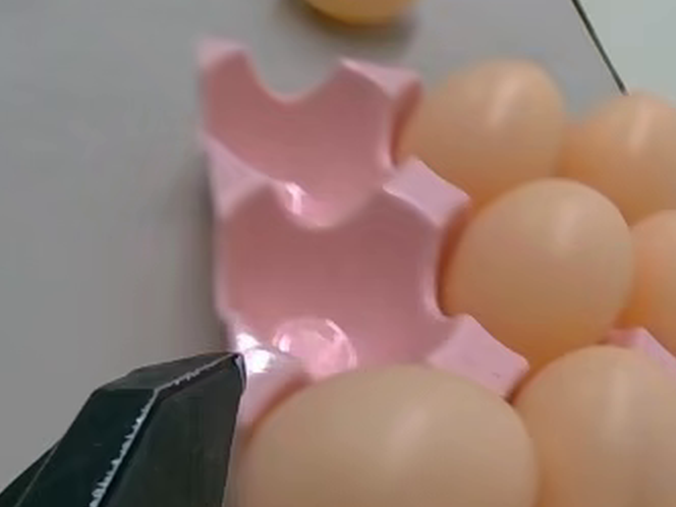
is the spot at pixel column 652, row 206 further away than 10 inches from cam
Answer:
no
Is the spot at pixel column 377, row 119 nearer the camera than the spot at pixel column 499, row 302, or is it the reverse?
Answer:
the spot at pixel column 499, row 302
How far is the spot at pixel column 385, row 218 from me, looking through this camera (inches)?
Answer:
6.9 inches
